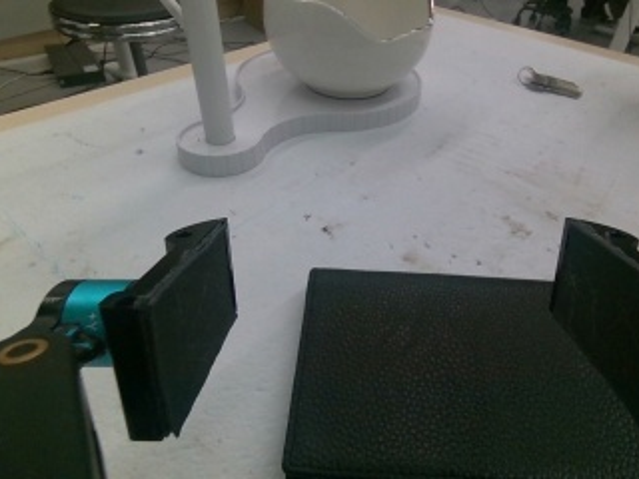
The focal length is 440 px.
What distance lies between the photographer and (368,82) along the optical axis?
1.093ft

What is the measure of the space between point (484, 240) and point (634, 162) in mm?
178

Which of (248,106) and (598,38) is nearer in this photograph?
(248,106)

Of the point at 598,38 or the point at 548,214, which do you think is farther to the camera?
the point at 598,38

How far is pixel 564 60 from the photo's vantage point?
0.493 metres

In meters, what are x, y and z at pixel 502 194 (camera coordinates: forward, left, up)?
(0.285, -0.124, 0.031)

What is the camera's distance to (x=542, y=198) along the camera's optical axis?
0.283m

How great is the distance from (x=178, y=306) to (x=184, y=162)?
0.238 m

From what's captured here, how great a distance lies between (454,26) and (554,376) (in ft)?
1.805

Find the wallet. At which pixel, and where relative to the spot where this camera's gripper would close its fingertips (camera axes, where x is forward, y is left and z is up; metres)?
(490, 380), offset (0.051, -0.047, -0.047)

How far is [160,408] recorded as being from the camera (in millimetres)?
74

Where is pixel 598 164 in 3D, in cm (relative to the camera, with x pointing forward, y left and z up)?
(31.7, -21.5, 5.8)

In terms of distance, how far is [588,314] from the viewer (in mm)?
89

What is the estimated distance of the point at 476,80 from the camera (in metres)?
0.436

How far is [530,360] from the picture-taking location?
0.169 metres

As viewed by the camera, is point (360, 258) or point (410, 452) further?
point (360, 258)

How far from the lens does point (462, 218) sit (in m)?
0.265

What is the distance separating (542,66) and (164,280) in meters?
0.529
